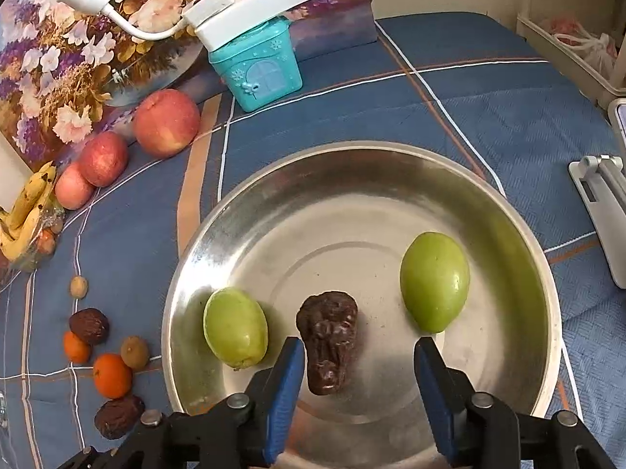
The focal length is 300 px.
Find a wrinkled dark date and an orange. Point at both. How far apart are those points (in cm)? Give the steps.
Wrinkled dark date: pixel (327, 317), depth ≈ 14.3 cm
Orange: pixel (112, 376), depth ≈ 16.2 cm
Offset in the image plane ≈ 18.8 cm
Depth offset = 16.2 − 14.3 = 1.9 cm
Straight-line distance = √(offset in the image plane² + depth offset²) = √(18.8² + 1.9²) = 18.9 cm
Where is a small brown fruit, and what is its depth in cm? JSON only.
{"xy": [136, 354], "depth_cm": 17.3}
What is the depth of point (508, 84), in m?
0.231
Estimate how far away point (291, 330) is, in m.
0.180
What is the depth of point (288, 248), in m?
0.200
